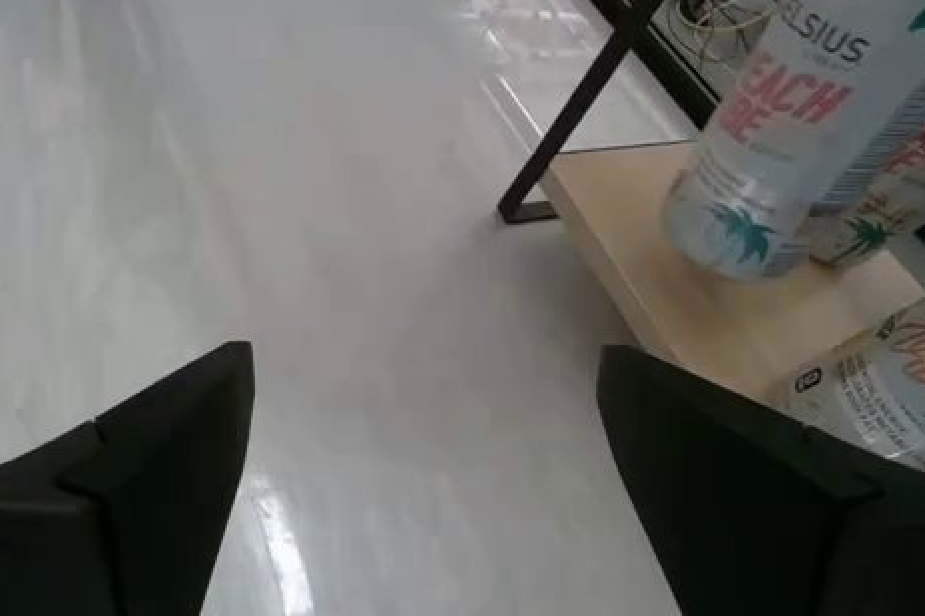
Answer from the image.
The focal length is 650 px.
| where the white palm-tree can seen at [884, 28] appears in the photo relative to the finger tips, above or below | Above |
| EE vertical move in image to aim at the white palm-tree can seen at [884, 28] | Up |
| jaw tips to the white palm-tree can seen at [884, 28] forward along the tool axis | 11 cm |
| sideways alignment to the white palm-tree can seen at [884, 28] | Right: 15 cm |
